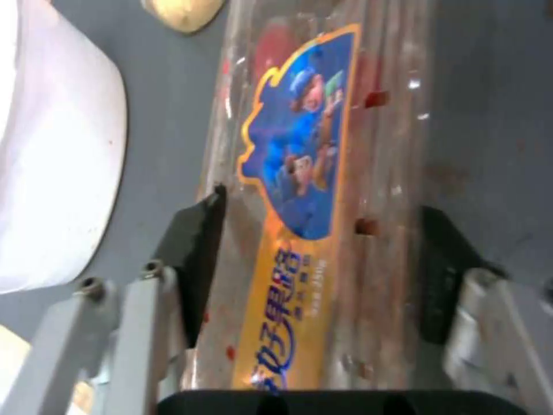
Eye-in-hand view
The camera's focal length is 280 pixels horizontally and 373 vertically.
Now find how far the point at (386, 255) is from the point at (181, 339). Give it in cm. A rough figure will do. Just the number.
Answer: 7
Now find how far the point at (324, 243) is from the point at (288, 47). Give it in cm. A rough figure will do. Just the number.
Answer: 8
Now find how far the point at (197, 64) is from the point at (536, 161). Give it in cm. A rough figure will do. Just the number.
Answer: 21
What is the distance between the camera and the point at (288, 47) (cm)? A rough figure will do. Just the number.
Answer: 14
